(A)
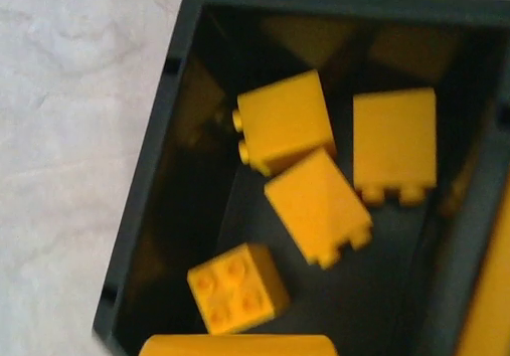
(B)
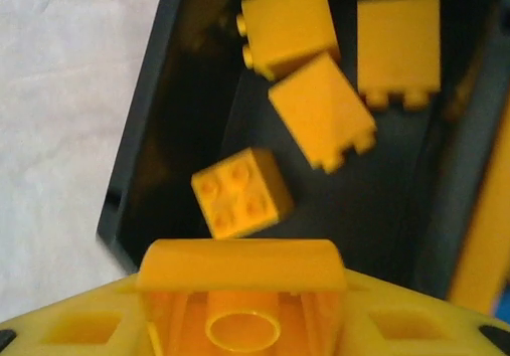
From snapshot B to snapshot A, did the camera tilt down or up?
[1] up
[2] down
1
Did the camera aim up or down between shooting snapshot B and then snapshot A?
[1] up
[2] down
1
